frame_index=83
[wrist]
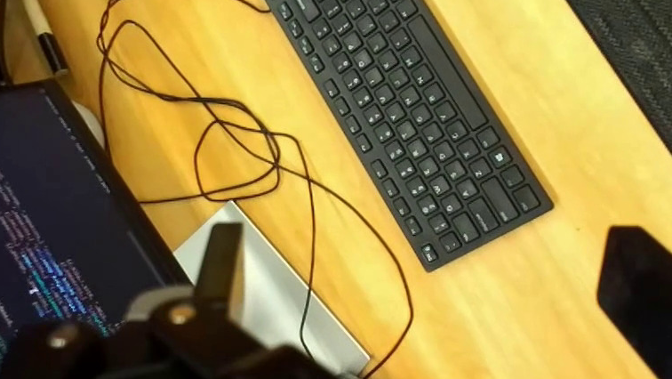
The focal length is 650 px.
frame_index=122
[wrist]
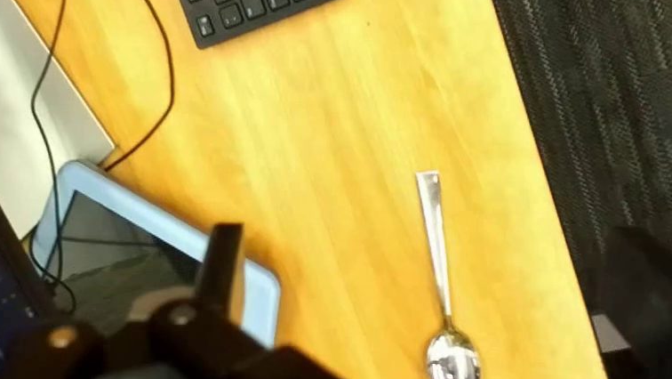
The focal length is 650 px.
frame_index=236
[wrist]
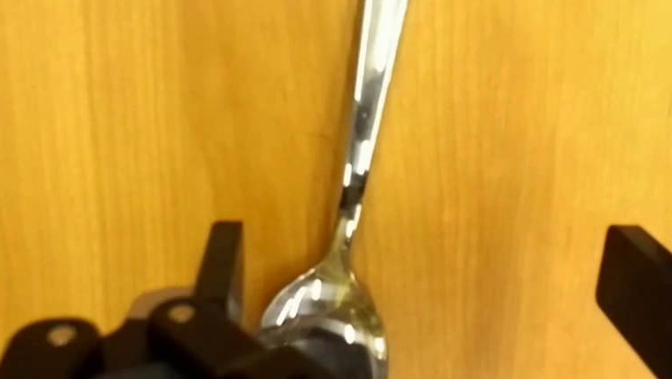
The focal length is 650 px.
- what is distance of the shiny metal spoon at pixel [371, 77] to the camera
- Looks like 18.9 cm.
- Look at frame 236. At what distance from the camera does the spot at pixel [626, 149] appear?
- I'd say 19.9 cm.
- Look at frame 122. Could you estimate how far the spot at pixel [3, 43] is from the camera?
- I'd say 54.5 cm.
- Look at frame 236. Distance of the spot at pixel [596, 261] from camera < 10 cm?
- No.
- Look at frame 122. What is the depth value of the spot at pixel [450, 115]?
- I'd say 50.1 cm.
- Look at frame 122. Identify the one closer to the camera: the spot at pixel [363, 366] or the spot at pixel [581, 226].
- The spot at pixel [363, 366] is in front.
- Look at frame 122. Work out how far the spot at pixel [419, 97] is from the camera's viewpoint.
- Somewhere near 50.2 cm.
